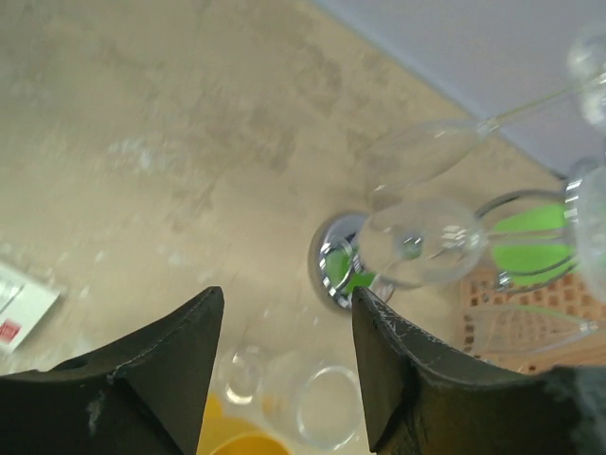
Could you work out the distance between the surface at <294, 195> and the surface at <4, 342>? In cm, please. approx 33.6 cm
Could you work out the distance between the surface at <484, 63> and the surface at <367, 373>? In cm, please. approx 71.8 cm
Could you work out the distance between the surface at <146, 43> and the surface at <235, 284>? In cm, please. approx 30.4 cm
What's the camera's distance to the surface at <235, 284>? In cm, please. 43.5 cm or so.
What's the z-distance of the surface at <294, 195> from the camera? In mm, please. The surface at <294, 195> sits about 499 mm away.
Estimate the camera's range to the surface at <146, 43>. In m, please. Looks like 0.431 m.
